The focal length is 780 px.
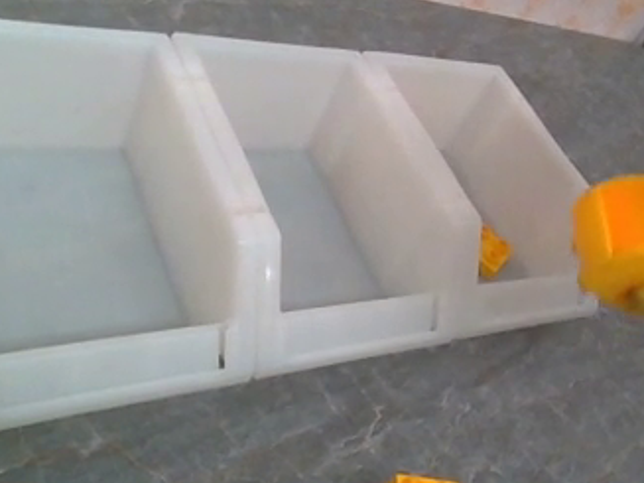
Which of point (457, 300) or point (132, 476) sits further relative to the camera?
point (457, 300)

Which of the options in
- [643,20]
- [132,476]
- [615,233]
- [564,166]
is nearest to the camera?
[615,233]

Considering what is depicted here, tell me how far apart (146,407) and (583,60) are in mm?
632

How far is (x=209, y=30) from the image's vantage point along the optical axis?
57.4 cm

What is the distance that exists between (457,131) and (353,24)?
6.46 inches

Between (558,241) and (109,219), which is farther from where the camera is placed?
(558,241)

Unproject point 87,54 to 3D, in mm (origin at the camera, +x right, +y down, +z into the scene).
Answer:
(-114, -92, 396)

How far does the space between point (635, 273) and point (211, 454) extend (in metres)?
0.202

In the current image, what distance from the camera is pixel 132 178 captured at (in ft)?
1.461

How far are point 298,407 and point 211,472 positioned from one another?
0.057 meters

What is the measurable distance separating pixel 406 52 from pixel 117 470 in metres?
0.449

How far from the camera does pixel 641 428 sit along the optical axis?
0.467 m

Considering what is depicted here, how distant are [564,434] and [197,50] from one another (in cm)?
29.8

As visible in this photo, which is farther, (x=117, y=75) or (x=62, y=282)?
(x=117, y=75)

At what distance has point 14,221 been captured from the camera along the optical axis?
1.305 feet

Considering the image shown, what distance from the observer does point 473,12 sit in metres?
0.772

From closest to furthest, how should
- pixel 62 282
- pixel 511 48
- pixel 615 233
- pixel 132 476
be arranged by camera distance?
pixel 615 233 < pixel 132 476 < pixel 62 282 < pixel 511 48

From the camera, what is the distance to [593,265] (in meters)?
0.274

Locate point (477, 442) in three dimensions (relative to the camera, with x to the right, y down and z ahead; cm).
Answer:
(8.5, 11.0, 41.4)

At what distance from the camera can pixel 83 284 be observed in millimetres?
389

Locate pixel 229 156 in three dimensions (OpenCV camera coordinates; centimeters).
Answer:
(-4.2, -4.0, 37.1)

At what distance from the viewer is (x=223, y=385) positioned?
1.159 ft

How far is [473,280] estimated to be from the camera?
1.368 ft
